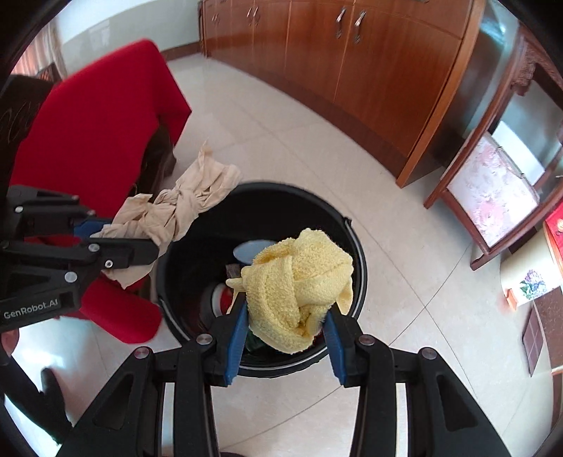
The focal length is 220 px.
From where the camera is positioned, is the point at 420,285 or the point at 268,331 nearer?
the point at 268,331

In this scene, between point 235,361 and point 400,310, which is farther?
point 400,310

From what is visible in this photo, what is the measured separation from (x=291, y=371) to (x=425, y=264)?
0.527 m

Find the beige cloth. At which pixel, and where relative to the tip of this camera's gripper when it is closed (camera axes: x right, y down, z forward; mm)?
[179, 207], offset (-82, -63, 24)

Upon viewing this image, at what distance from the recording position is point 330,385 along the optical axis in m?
0.371

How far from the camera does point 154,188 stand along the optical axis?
480mm

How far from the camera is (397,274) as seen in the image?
0.503m

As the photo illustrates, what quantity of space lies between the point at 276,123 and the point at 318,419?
0.976m

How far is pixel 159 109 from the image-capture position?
1.467 ft

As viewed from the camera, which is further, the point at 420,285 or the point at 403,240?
the point at 403,240

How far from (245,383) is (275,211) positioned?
0.342 meters

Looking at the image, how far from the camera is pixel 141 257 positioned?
117 millimetres

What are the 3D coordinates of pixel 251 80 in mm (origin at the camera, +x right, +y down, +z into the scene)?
(-208, -1012, 1065)

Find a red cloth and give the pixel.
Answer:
(92, 127)

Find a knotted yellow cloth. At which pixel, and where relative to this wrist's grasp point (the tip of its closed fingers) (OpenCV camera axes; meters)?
(299, 285), offset (0.006, -0.016, -0.028)

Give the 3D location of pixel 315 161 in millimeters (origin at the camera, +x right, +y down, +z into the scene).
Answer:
(105, -269, 682)

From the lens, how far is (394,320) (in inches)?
17.54

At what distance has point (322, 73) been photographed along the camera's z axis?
665mm

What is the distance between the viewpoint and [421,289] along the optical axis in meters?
0.485

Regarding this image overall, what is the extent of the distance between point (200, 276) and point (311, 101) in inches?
35.14
